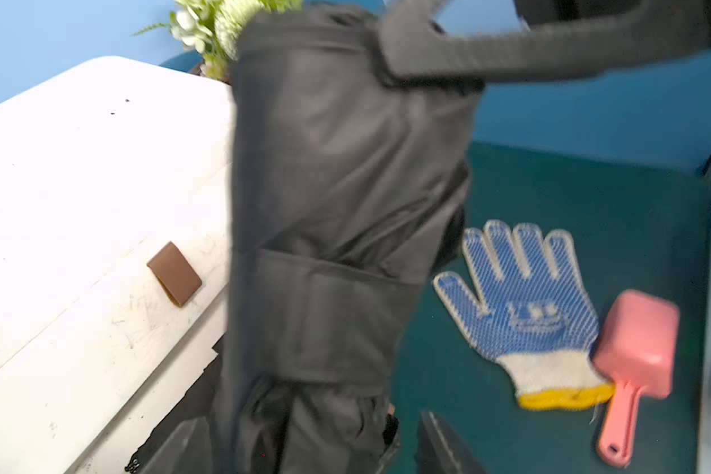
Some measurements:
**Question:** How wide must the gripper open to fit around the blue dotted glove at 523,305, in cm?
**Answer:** 12.6 cm

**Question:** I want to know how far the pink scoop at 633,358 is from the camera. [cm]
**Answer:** 30.1 cm

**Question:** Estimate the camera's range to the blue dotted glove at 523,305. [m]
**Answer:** 0.376 m

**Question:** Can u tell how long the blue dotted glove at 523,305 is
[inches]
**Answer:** 7.9 in

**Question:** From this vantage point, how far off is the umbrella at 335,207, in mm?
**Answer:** 95 mm

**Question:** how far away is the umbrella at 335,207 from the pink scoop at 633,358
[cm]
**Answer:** 34.3 cm

